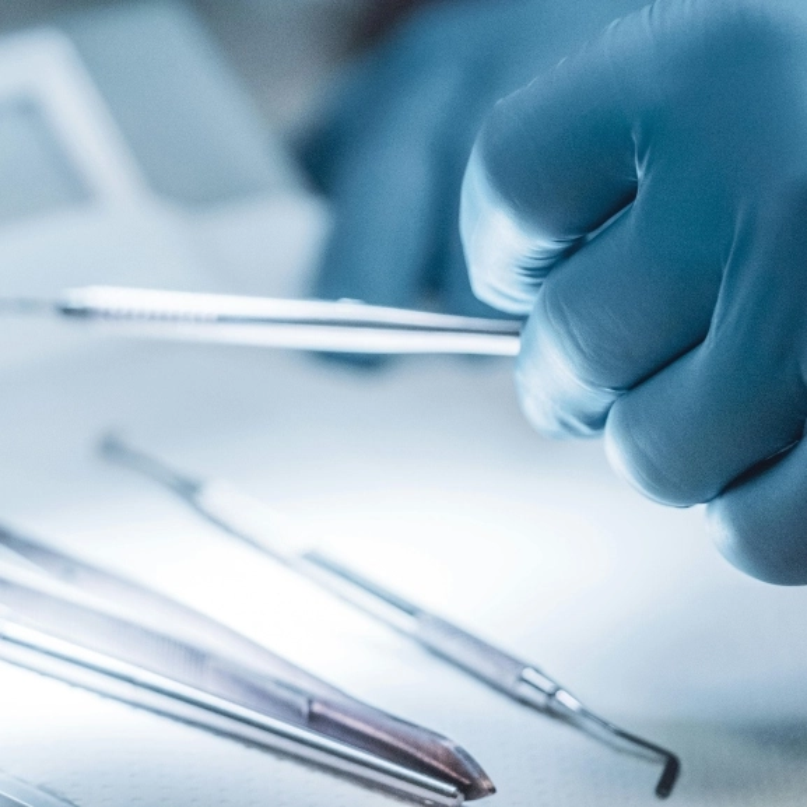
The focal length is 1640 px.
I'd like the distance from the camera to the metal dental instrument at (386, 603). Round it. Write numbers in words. thirteen inches
